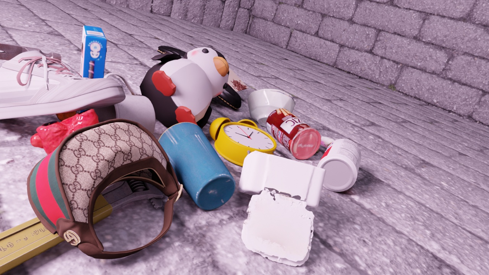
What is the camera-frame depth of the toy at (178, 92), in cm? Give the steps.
Edge pixels: (139, 86), (226, 86)
True size across the line of sight ~ 17.2 cm
Size in the image = 226 - 139 = 87 px
Focal length ~ 350 px
Depth = focal length * true size / size in the image = 350 * 17.2 / 87 = 69.2 cm
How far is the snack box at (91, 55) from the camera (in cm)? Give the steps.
Edge pixels: (95, 26), (92, 78)
True size across the line of sight ~ 8.7 cm
Size in the image = sqrt((95 - 92)**2 + (78 - 26)**2) = 52 px
Depth = focal length * true size / size in the image = 350 * 8.7 / 52 = 58.6 cm
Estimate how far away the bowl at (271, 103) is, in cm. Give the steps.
Edge pixels: (248, 104), (295, 104)
True size across the line of sight ~ 11.4 cm
Size in the image = 295 - 248 = 47 px
Depth = focal length * true size / size in the image = 350 * 11.4 / 47 = 84.9 cm
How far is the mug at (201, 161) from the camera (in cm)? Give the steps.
Edge pixels: (171, 126), (222, 204)
True size across the line of sight ~ 13.2 cm
Size in the image = sqrt((222 - 171)**2 + (204 - 126)**2) = 93 px
Depth = focal length * true size / size in the image = 350 * 13.2 / 93 = 49.7 cm
